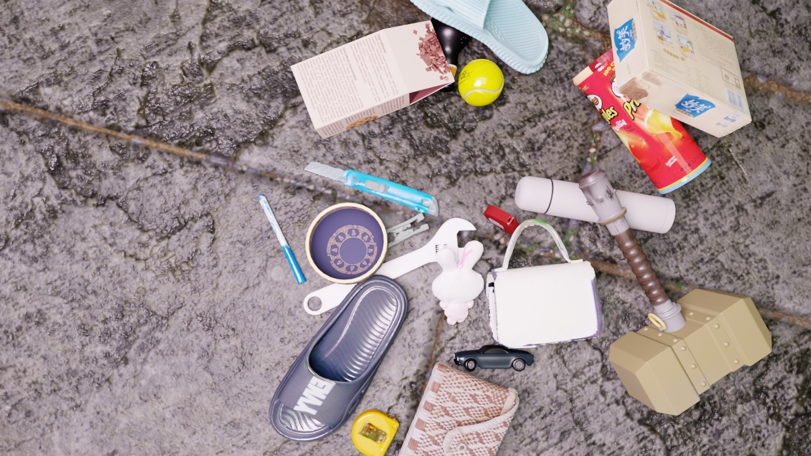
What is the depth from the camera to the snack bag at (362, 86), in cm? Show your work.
Opposite edges: (305, 102), (442, 49)
Physical span parallel to the image plane: about 21.0 cm
Span in pixels = sqrt((442 - 305)^2 + (102 - 49)^2) = 147 px
Focal length: about 580 px
Depth = focal length * physical span / span in pixels = 580 * 21.0 / 147 = 82.9 cm
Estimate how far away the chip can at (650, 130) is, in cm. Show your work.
Opposite edges: (594, 61), (688, 182)
Physical span parallel to the image plane: about 22.4 cm
Span in pixels = sqrt((688 - 594)^2 + (182 - 61)^2) = 153 px
Depth = focal length * physical span / span in pixels = 580 * 22.4 / 153 = 84.9 cm
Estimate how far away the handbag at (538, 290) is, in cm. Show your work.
Opposite edges: (534, 219), (534, 347)
Physical span parallel to the image plane: about 18.2 cm
Span in pixels = 347 - 219 = 128 px
Depth = focal length * physical span / span in pixels = 580 * 18.2 / 128 = 82.5 cm
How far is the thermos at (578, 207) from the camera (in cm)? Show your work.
Opposite edges: (515, 191), (675, 217)
Physical span parallel to the image plane: about 23.6 cm
Span in pixels = sqrt((675 - 515)^2 + (217 - 191)^2) = 162 px
Depth = focal length * physical span / span in pixels = 580 * 23.6 / 162 = 84.5 cm
